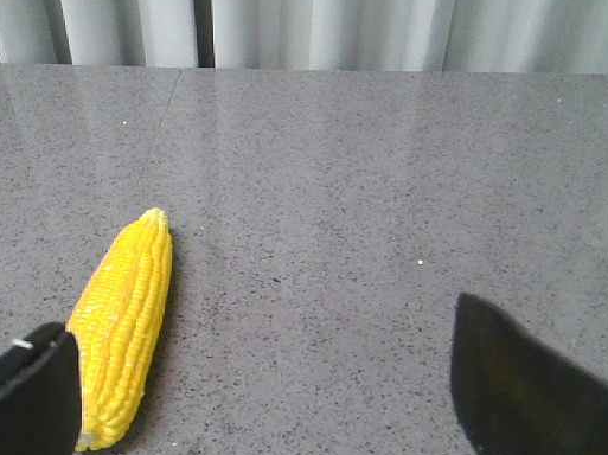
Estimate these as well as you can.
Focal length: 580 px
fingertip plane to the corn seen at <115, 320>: 7.0 in
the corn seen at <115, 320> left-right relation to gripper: left
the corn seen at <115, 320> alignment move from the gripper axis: left 3.2 in / down 4.0 in
